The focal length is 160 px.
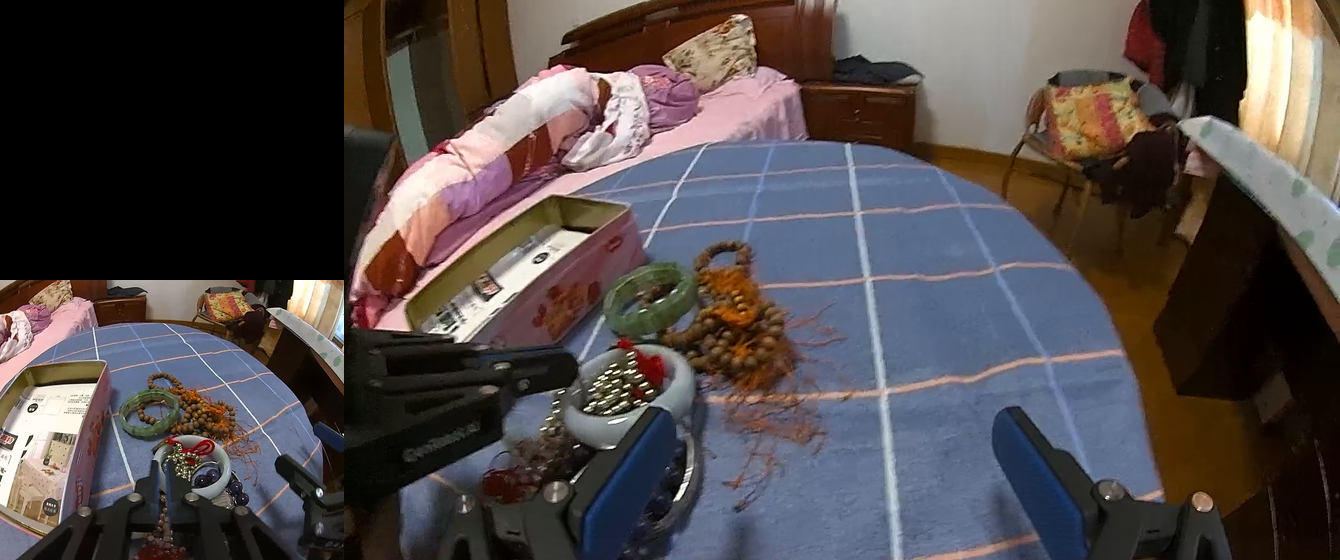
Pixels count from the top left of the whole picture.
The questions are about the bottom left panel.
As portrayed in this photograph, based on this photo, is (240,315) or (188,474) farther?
(240,315)

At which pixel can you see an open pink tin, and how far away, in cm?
[67,365], 17.5 cm

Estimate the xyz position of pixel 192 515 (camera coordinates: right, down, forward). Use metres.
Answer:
(0.010, 0.046, 0.068)

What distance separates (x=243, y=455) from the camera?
17.5 cm

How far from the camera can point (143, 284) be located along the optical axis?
1.396 m

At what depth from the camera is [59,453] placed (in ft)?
0.456

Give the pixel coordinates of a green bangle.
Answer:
[132,426]

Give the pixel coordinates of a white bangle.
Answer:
(224, 470)

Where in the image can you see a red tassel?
(159, 555)

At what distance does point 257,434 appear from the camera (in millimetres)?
196

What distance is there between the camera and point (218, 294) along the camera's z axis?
1.146m

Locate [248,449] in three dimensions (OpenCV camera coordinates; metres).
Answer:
(0.094, 0.035, 0.180)

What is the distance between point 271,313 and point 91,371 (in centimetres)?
131.0

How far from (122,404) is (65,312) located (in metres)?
1.479

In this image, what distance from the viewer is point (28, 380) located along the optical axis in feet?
0.562

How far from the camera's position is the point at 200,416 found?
0.177 m

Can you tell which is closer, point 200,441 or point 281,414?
point 200,441

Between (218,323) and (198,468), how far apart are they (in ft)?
4.360

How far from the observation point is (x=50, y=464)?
0.129m

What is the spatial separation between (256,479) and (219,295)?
160.5 cm

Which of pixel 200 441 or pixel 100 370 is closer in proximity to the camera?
pixel 200 441
